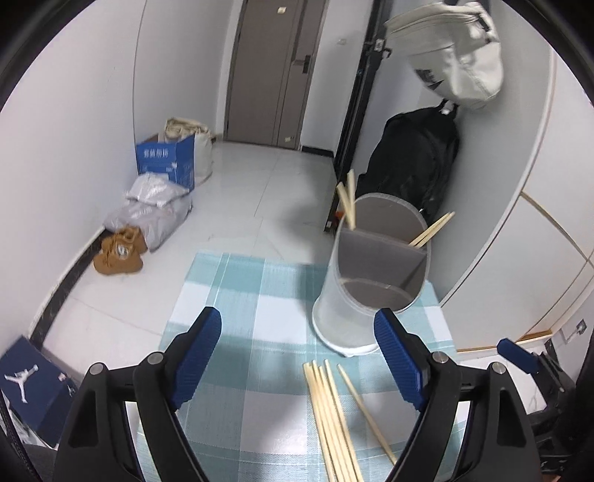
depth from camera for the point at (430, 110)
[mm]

396 mm

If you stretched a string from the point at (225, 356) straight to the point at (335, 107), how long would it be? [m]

2.40 m

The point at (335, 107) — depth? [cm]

197 cm

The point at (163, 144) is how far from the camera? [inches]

37 in

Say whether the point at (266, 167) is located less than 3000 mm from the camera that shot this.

yes

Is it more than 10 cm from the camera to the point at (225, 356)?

yes

